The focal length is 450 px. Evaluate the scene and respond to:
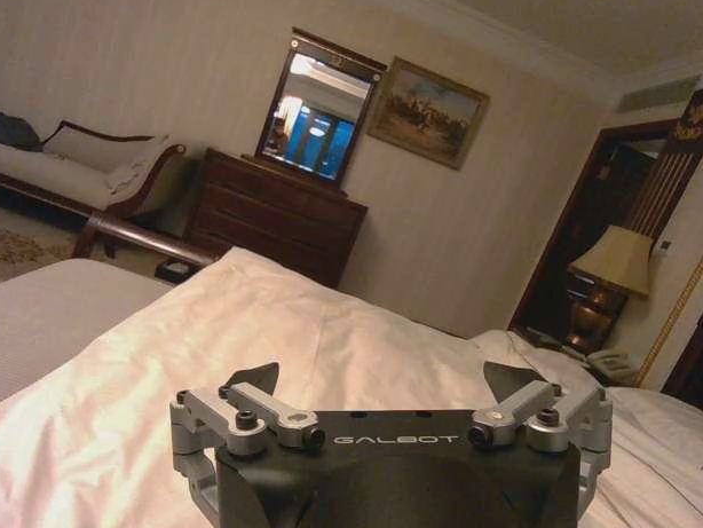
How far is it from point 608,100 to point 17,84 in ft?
14.328

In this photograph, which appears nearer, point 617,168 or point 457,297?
point 617,168

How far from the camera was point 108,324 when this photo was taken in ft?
3.983

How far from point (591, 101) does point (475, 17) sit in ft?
3.606

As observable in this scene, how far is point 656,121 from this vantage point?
9.391 feet

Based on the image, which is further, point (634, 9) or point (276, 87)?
point (276, 87)

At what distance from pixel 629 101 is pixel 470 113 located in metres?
1.130

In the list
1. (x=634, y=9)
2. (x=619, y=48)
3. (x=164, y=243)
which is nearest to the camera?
(x=164, y=243)

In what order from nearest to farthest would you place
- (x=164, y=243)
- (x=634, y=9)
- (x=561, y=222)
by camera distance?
(x=164, y=243)
(x=634, y=9)
(x=561, y=222)

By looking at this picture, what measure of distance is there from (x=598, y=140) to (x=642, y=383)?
2.016 m

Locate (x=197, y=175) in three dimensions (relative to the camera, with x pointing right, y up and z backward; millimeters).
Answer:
(-1088, 624, -3212)

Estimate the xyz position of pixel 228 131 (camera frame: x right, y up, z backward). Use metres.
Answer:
(-0.917, 0.991, -3.384)

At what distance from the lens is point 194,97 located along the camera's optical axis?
3.327 m

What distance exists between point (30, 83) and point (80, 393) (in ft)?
11.594

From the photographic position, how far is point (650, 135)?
2.879m

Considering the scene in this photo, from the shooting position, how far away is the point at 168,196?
3.058 meters

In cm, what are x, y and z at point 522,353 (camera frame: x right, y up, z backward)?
(62.5, -32.6, -163.2)

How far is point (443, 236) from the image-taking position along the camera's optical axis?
3630 millimetres

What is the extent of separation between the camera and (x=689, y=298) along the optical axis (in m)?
2.144

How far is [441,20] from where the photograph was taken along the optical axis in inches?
128.71

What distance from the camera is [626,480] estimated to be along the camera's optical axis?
0.934 meters

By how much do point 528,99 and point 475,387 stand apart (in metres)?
2.870

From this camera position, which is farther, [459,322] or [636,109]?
[459,322]
